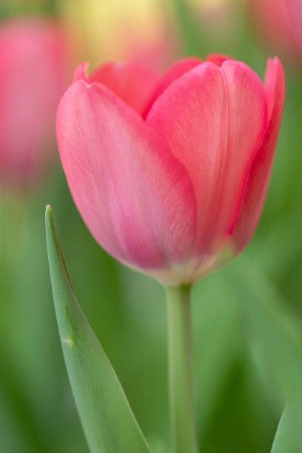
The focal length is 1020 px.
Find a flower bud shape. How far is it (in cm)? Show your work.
Location: (172, 159)
Edges: (99, 241), (270, 59)
Span in pixels = sqrt((270 - 99)^2 + (241 - 59)^2) = 250 px
Actual span: about 6.2 cm
Distance from the camera = focal length * actual span / span in pixels = 1020 * 6.2 / 250 = 25.3 cm
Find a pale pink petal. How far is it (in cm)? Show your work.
Location: (214, 138)
Edges: (205, 250), (212, 64)
Span in pixels = sqrt((212 - 205)^2 + (250 - 64)^2) = 186 px
Actual span: about 4.6 cm
Distance from the camera = focal length * actual span / span in pixels = 1020 * 4.6 / 186 = 25.2 cm
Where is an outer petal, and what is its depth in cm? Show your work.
Location: (125, 180)
Edges: (70, 86), (175, 263)
Span in pixels = sqrt((175 - 70)^2 + (263 - 86)^2) = 206 px
Actual span: about 5.1 cm
Distance from the camera = focal length * actual span / span in pixels = 1020 * 5.1 / 206 = 25.3 cm
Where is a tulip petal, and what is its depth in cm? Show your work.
Location: (261, 157)
Edges: (239, 250), (279, 61)
Span in pixels = sqrt((279 - 239)^2 + (250 - 61)^2) = 193 px
Actual span: about 4.9 cm
Distance from the camera = focal length * actual span / span in pixels = 1020 * 4.9 / 193 = 25.9 cm
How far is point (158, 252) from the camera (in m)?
0.263
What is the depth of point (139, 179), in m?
0.250
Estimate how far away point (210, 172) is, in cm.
25.4
